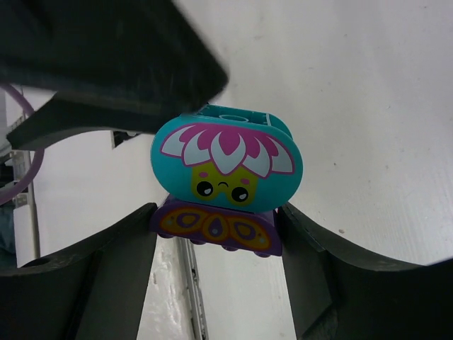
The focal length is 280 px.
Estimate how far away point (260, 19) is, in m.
0.342
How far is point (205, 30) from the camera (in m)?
0.390
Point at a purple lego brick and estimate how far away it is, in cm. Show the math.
Pixel: (233, 229)
Endpoints: (153, 216), (278, 235)
Size in pixels = sqrt((278 - 153)^2 + (235 - 216)^2) = 126 px
Physical size ≈ 5.6 cm
Distance from the camera = focal length * physical size / size in pixels = 280 * 5.6 / 126 = 12.4 cm
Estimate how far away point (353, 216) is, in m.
0.282
